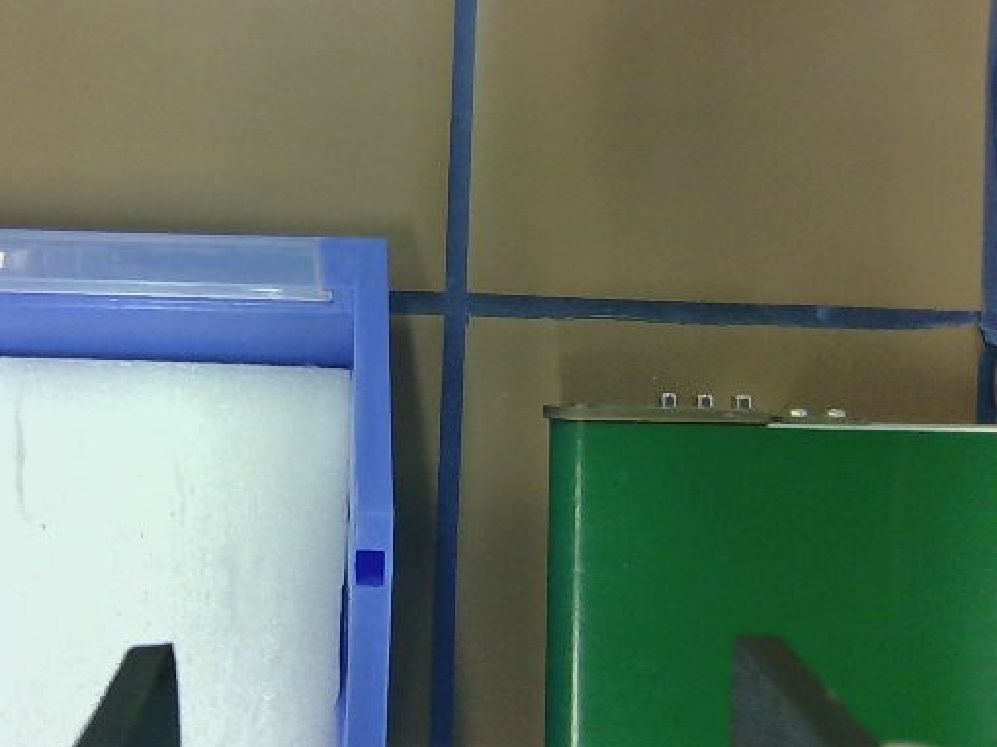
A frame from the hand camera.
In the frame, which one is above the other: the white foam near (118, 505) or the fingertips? the white foam near (118, 505)
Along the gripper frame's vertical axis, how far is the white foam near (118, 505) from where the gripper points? 3.4 centimetres down
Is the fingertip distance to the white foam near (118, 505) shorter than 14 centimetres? no
